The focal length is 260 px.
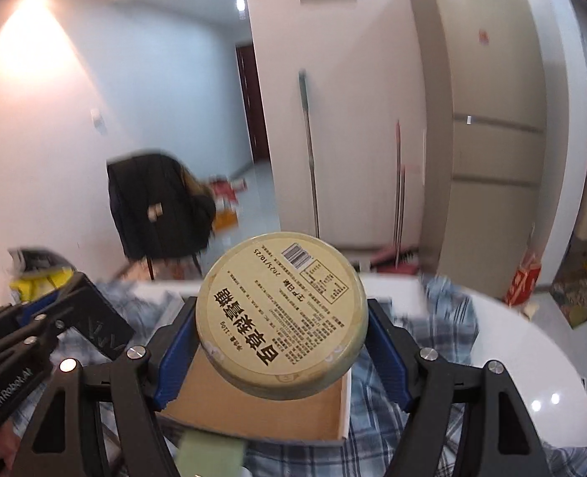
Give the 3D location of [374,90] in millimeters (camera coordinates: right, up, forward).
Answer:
(458, 807, 1191)

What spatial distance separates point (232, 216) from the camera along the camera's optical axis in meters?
2.264

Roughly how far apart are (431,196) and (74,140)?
2.326 metres

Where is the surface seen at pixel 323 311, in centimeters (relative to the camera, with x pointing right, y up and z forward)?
(1.1, -2.7, 9.1)

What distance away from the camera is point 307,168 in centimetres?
150.6

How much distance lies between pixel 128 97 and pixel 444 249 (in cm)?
254.6

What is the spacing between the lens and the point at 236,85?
3.574 m

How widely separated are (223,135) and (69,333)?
347.4cm

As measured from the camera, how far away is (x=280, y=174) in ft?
5.134

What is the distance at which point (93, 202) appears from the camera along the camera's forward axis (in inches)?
57.73

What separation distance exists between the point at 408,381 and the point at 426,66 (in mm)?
1429

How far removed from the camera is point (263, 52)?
1.206 metres

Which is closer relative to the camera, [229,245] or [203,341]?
[203,341]

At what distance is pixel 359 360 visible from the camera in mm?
283

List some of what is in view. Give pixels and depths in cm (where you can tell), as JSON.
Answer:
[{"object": "open cardboard box", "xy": [264, 406], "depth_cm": 24.1}, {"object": "round yellow tin", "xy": [280, 323], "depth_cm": 8.9}, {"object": "white table", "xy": [531, 356]}, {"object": "pale green pouch", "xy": [209, 456]}]

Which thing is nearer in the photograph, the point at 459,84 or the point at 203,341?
the point at 203,341

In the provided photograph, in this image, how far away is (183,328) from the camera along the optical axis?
86 mm
